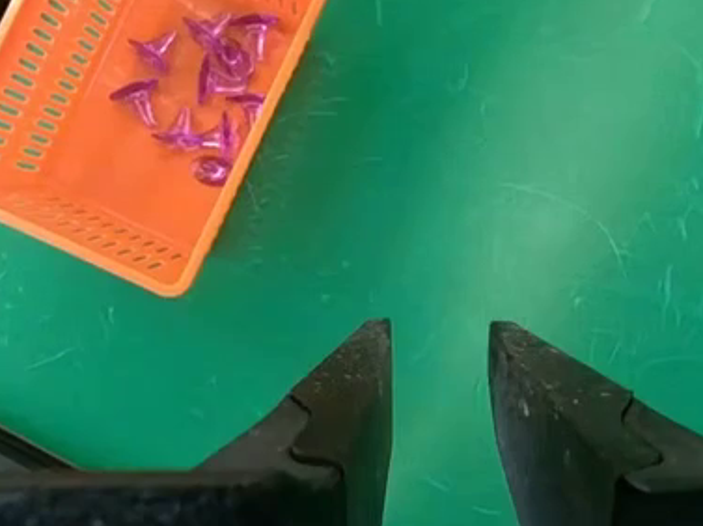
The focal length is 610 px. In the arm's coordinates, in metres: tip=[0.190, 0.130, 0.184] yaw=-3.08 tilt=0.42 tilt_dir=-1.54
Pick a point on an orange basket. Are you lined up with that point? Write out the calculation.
Orange basket: at (53, 161)
Where the gripper would land: (405, 308)
Error right in the picture ≈ -0.169 m
Error up in the picture ≈ 0.072 m
Picture right, in the arm's axes = (cos(yaw), sin(yaw)) = (cos(-3.08), sin(-3.08)) = (-0.998, -0.062)
Picture up, in the arm's axes = (-sin(yaw), cos(yaw)) = (0.062, -0.998)
Move = error right × picture right + error up × picture up = -0.169 × (-0.998, -0.062) + 0.072 × (0.062, -0.998) = (0.173, -0.061) m
Goal = tip + move = (0.190, 0.130) + (0.173, -0.061) = (0.363, 0.069) m
Length of the move = √(0.173² + (-0.061)²) = 0.183 m
Lined up (within 0.02 m)? 0.183 ≥ 0.02, so no
